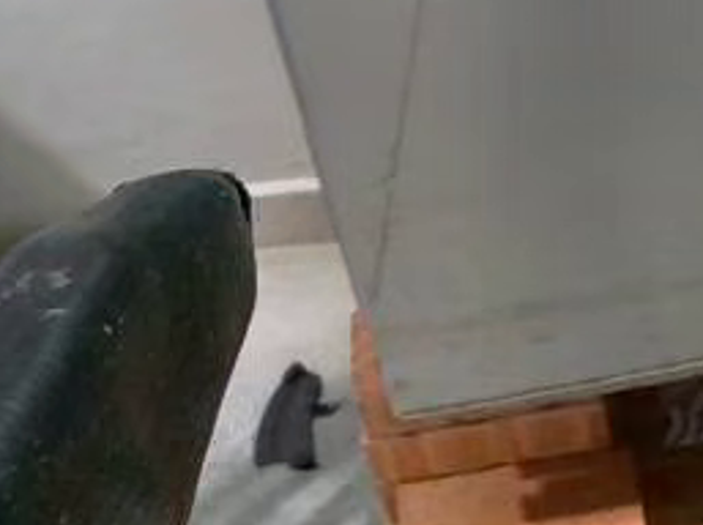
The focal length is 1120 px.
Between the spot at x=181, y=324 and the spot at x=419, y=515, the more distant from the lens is the spot at x=419, y=515.
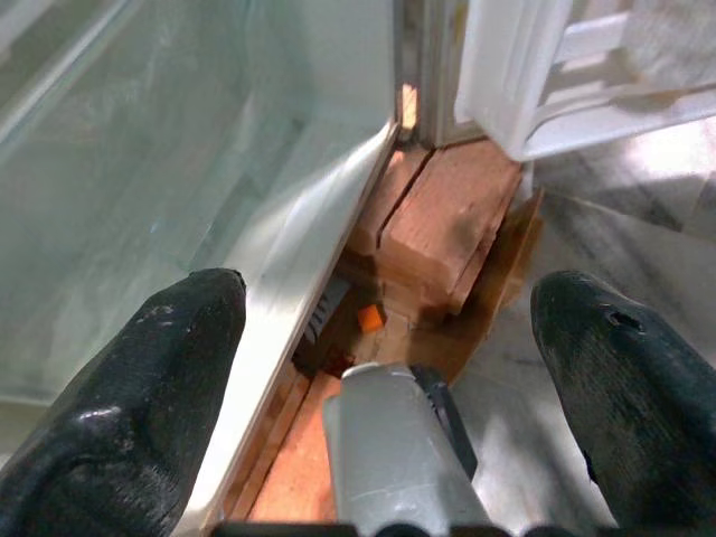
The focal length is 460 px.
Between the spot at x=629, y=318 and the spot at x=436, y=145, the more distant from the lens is the spot at x=436, y=145.
